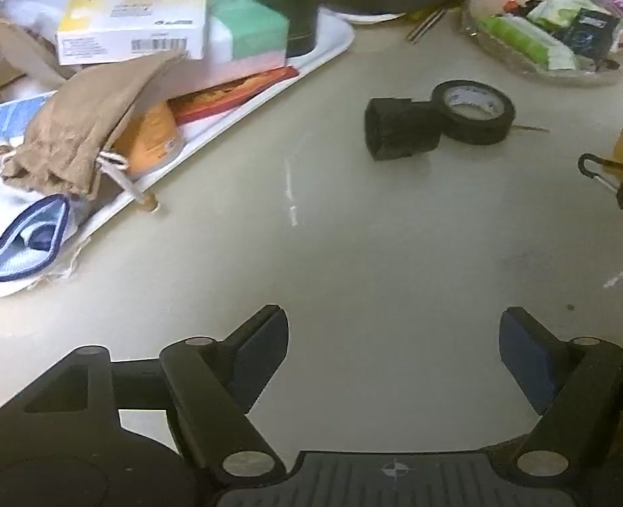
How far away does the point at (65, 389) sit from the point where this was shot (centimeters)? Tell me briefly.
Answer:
The point at (65, 389) lies at roughly 8.9 cm from the camera.
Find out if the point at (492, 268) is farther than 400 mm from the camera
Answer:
no
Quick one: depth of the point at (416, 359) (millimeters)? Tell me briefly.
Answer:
In camera coordinates, the point at (416, 359) has a depth of 256 mm.
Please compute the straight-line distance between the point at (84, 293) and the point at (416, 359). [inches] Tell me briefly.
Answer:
The Euclidean distance from the point at (84, 293) to the point at (416, 359) measures 7.8 in.
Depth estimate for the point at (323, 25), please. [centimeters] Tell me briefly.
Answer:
The z-distance from the camera to the point at (323, 25) is 47.2 cm.
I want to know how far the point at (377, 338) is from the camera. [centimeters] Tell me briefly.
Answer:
The point at (377, 338) is at a depth of 26.5 cm.
